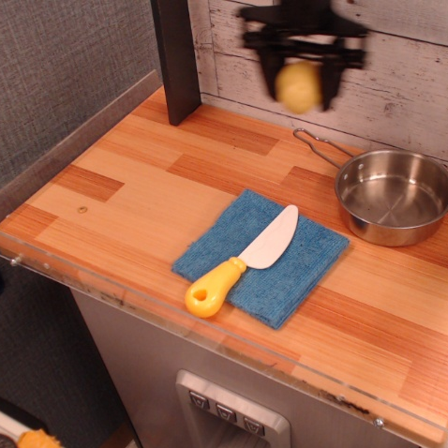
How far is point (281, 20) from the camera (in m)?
0.405
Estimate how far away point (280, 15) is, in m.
0.403
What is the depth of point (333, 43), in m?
0.409
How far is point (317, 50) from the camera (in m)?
0.417
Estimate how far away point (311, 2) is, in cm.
38.6
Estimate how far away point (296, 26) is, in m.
0.404
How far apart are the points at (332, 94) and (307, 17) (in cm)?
6.0
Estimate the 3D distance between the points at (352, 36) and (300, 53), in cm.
4.7
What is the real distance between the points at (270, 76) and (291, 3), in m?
0.063
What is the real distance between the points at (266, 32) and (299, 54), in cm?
2.9
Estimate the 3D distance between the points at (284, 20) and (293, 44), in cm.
2.4
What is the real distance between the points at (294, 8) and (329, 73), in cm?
5.1
